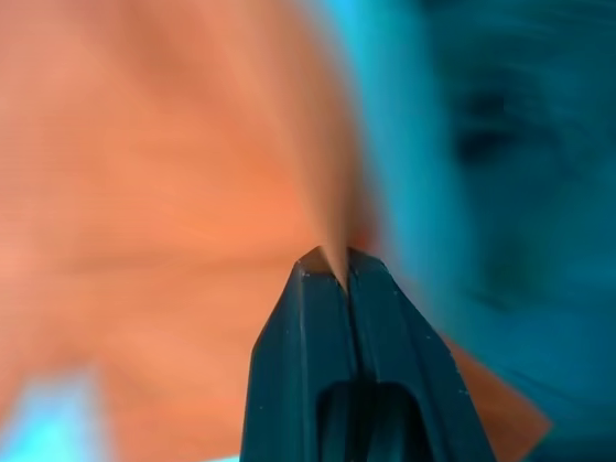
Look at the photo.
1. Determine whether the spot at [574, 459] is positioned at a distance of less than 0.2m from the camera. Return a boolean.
True
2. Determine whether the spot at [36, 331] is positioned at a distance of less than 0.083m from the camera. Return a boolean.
False
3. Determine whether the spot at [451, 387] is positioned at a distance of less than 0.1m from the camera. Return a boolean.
True
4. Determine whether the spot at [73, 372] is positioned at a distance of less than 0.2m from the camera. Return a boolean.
True
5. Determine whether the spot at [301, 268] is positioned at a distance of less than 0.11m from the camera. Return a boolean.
True
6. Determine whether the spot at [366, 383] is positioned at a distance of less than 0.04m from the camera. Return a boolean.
False
